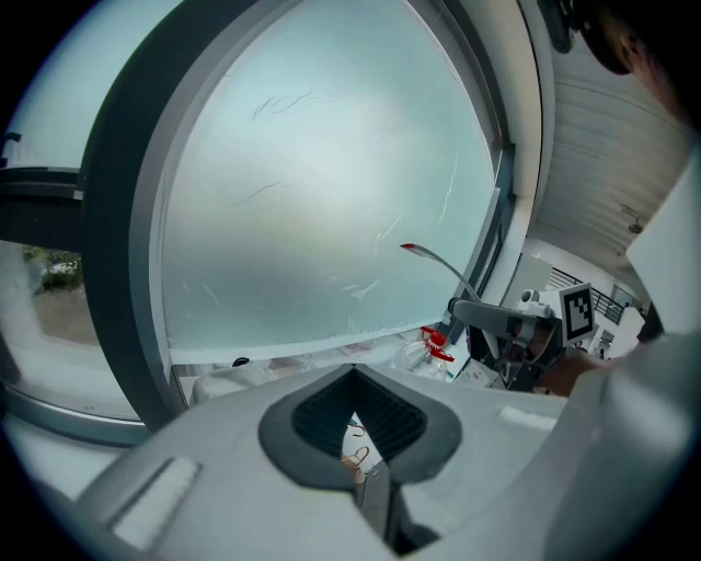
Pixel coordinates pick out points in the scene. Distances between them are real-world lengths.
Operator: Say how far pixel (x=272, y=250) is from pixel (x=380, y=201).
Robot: Roughly 29.7 centimeters.
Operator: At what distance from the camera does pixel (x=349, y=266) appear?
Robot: It's about 43.9 centimeters away.
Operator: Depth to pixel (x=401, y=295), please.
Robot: Estimated at 67.1 centimeters.
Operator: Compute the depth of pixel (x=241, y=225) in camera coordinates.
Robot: That's 24.9 centimeters.
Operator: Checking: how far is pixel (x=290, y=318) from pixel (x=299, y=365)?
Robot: 54.3 centimeters
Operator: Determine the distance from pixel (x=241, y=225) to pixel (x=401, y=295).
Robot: Just about 60.1 centimeters.
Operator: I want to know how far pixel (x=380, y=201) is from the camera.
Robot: That's 41.0 centimeters.
